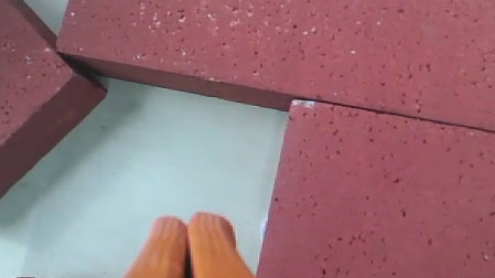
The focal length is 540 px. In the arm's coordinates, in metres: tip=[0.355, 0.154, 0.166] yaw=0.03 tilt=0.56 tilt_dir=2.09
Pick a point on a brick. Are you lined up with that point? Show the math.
Brick: at (406, 244)
Where the gripper would land: (266, 219)
Gap right in the picture ≈ 0.059 m
Gap up in the picture ≈ -0.009 m
Picture right, in the arm's axes = (cos(yaw), sin(yaw)) = (cos(0.03), sin(0.03)) = (1.000, 0.030)
Picture up, in the arm's axes = (-sin(yaw), cos(yaw)) = (-0.030, 1.000)
Move = gap right × picture right + gap up × picture up = 0.059 × (1.000, 0.030) + (-0.009) × (-0.030, 1.000) = (0.059, -0.007) m
New position = tip + move = (0.355, 0.154) + (0.059, -0.007) = (0.414, 0.147) m
Distance to move = √(0.059² + (-0.007)²) = 0.059 m
Lined up (within 0.02 m)? 0.059 ≥ 0.02, so no
